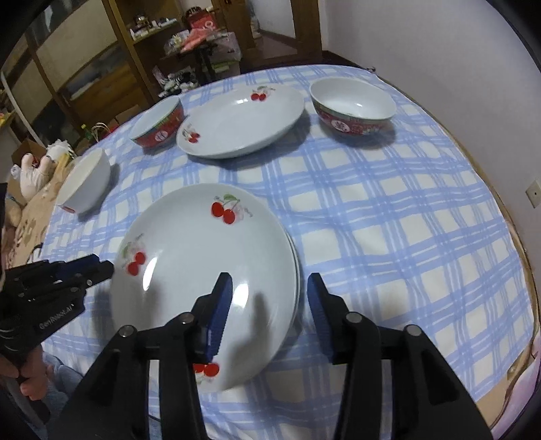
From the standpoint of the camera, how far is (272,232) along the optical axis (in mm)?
167

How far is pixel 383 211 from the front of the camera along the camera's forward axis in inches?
7.04

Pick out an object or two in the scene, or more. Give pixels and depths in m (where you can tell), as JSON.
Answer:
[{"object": "plain white bowl", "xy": [85, 184]}, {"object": "top plate", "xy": [203, 271], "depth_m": 0.183}]

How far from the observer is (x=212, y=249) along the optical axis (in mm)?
191

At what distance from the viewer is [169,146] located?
303mm

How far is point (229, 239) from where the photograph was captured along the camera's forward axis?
190mm

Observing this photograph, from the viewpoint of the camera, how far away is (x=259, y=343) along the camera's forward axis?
135mm

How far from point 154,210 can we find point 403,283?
0.243 meters

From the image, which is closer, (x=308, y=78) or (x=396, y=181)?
(x=396, y=181)

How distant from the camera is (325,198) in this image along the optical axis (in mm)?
198

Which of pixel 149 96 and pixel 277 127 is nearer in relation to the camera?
pixel 277 127

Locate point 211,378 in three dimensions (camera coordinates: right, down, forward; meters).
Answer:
(-0.045, 0.119, 0.124)

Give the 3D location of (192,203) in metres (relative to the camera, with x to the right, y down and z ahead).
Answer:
(-0.078, -0.022, 0.200)

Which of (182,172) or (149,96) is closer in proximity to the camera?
(182,172)

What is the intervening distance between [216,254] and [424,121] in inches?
15.23

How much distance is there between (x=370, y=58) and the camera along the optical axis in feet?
3.336

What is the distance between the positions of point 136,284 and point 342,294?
19.7 centimetres

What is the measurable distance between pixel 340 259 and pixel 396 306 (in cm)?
6.1
